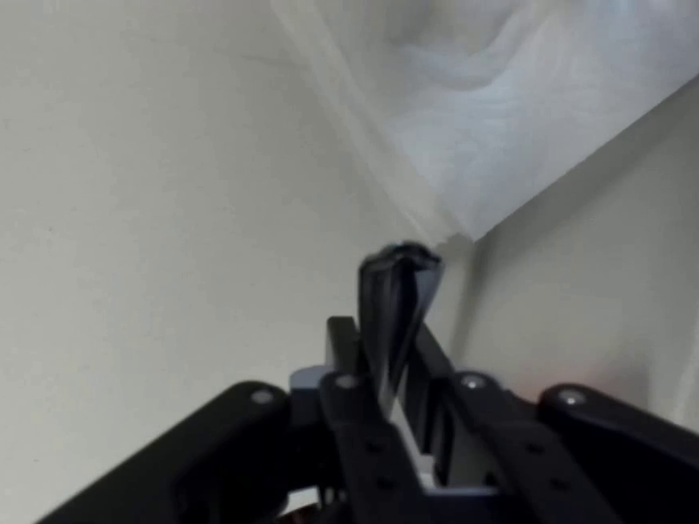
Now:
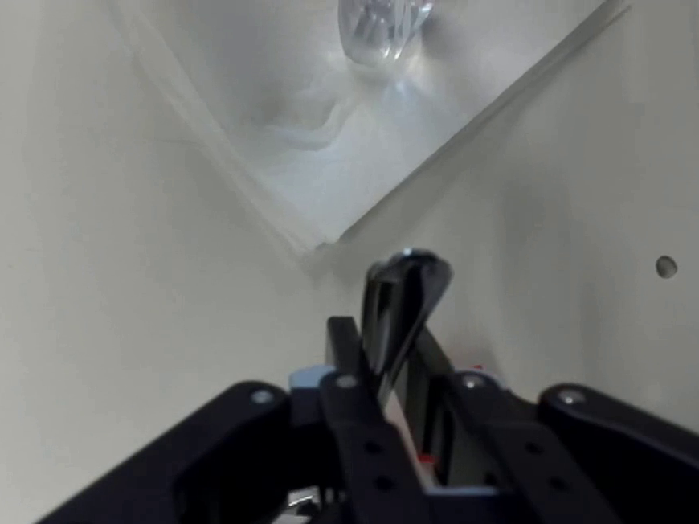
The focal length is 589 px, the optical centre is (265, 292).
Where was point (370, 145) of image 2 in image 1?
[554, 88]
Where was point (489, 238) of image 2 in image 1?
[688, 228]
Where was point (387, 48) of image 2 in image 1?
out of view
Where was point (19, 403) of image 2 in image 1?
[68, 396]
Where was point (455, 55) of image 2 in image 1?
out of view
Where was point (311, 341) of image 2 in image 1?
hidden
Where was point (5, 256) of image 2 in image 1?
[44, 219]
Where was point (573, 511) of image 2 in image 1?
on the gripper
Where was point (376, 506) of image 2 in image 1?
on the gripper
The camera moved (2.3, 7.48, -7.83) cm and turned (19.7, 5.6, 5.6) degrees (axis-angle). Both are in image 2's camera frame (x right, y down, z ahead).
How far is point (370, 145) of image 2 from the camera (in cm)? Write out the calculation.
Match in image 1: (554, 88)
Lens distortion: small
Without the rotation = (554, 88) rotated by (-19.7, -5.6, -5.6) degrees = (461, 280)
Parallax in y = 280 − 145 = 135 px
Pixels from centre = 280 − 292 = -12 px
Depth = (focal length × move down − pixels from centre × move ahead) / parallax = (589 × 7.48 − (-12) × (-7.83)) / 135 = (4405.72 − 93.96) / 135 = 4311.76 / 135 = 31.9 cm
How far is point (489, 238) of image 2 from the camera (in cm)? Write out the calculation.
Match in image 1: (688, 228)
Lens distortion: small
Without the rotation = (688, 228) rotated by (-19.7, -5.6, -5.6) degrees = (612, 394)
Parallax in y = 394 − 238 = 156 px
Pixels from centre = 394 − 292 = 102 px
Depth = (focal length × move down − pixels from centre × move ahead) / parallax = (589 × 7.48 − 102 × (-7.83)) / 156 = (4405.72 − (-798.66)) / 156 = 5204.38 / 156 = 33.4 cm
